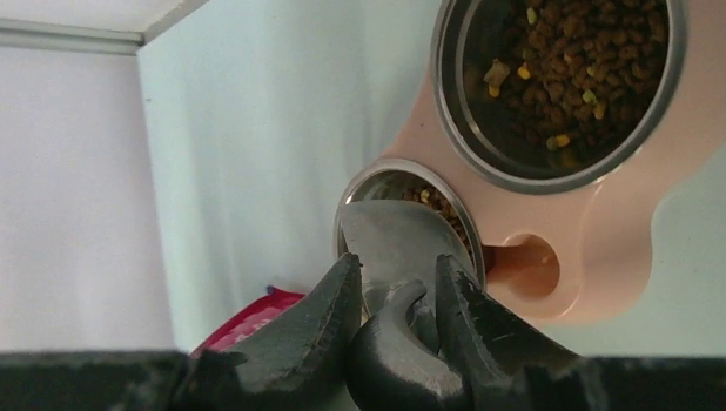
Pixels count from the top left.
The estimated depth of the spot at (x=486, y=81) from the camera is 11.2 in.
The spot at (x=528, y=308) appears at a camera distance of 10.0 in.
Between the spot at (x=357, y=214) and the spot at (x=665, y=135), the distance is 5.2 in.
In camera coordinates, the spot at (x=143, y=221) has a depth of 32.7 in.
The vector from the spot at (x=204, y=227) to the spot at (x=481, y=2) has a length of 19.8 in.
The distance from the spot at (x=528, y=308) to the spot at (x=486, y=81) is 5.1 in.
